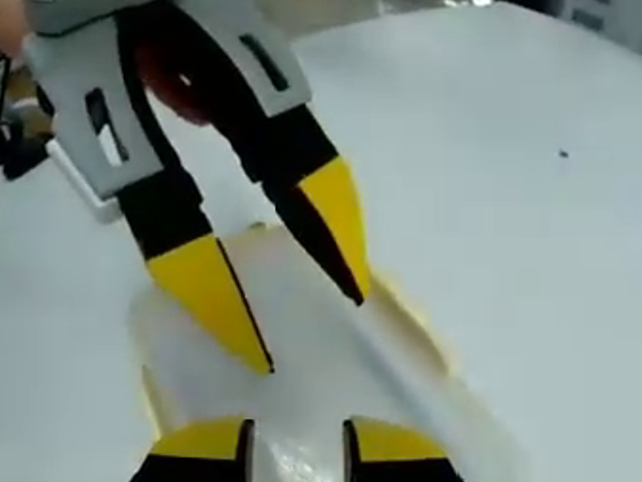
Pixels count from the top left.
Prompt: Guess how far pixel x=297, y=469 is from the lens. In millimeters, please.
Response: 184 mm

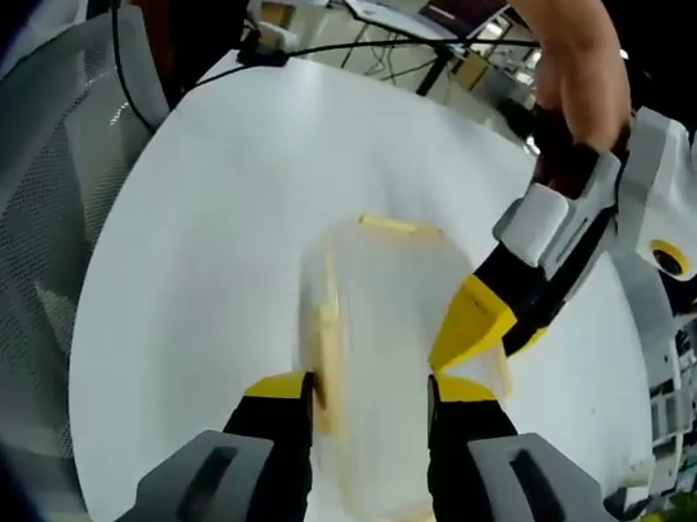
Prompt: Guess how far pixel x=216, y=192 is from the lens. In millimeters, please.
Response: 223 mm

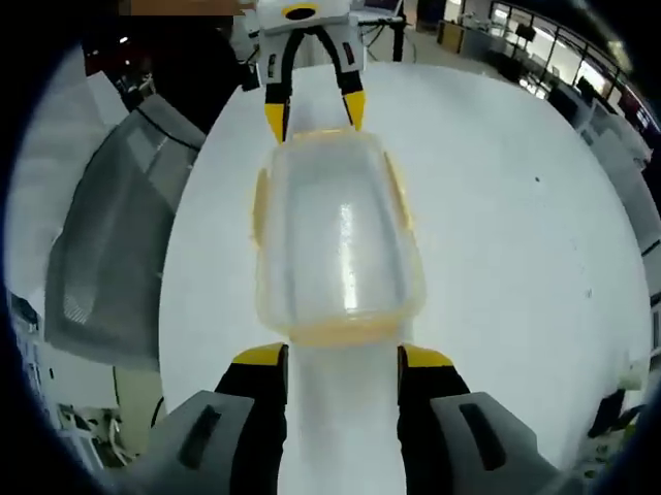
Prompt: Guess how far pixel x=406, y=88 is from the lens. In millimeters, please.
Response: 358 mm

